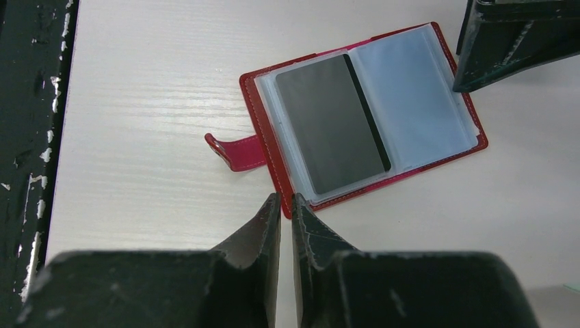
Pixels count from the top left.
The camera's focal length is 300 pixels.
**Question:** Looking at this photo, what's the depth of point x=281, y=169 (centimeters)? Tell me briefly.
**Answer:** Looking through the camera, point x=281, y=169 is about 20.0 centimeters away.

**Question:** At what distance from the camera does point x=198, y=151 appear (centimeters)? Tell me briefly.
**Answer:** Along the camera's viewing axis, point x=198, y=151 is 19.8 centimeters out.

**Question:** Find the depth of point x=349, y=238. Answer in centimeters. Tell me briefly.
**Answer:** The camera is separated from point x=349, y=238 by 20.0 centimeters.

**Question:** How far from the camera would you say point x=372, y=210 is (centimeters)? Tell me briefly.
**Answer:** Point x=372, y=210 is at a depth of 20.4 centimeters.

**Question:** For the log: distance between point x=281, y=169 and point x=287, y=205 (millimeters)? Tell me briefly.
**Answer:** A straight line from point x=281, y=169 to point x=287, y=205 would be 24 millimeters long.

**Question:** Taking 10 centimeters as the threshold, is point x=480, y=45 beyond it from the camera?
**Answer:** yes

